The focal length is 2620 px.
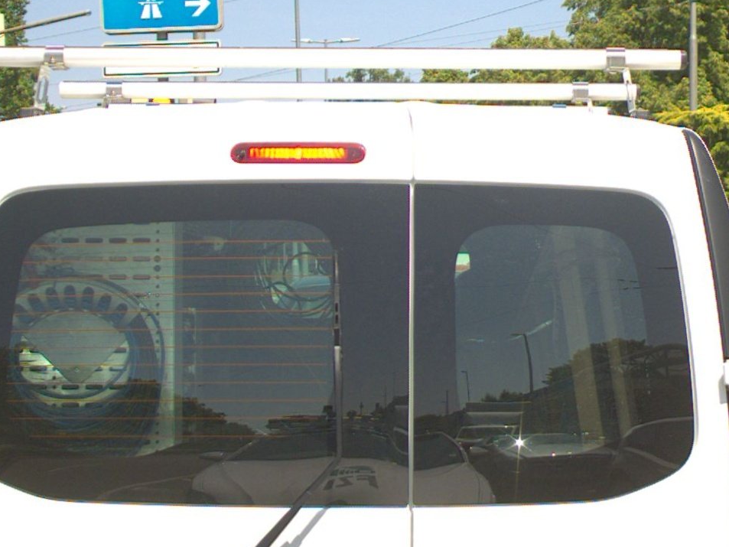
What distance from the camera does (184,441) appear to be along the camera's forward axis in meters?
4.44

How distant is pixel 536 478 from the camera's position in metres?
4.45

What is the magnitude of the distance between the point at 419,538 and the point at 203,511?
1.19 ft

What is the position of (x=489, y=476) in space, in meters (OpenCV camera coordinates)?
(0.21, 0.34, 4.41)

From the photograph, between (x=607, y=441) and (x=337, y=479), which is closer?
(x=337, y=479)

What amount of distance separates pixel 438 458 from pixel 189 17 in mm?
22161

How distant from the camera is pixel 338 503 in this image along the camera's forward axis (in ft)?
14.1

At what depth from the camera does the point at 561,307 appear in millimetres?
4991

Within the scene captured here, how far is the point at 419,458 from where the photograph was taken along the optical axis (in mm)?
4368

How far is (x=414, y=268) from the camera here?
175 inches

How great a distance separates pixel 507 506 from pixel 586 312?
48 centimetres

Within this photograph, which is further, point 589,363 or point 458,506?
point 589,363

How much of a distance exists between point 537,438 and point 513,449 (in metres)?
0.16

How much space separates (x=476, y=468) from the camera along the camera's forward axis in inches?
174

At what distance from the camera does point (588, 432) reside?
4833 mm

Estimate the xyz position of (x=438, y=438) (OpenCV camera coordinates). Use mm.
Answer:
(123, 272, 4348)

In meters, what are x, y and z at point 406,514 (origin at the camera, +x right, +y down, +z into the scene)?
(0.07, 0.40, 4.40)

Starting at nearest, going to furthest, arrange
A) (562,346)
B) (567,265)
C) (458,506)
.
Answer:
(458,506)
(567,265)
(562,346)

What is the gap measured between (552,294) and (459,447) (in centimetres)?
68

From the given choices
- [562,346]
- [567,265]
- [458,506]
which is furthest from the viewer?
[562,346]

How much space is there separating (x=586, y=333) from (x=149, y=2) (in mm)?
21853

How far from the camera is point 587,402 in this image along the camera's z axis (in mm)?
4765

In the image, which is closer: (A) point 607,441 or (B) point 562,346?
(A) point 607,441
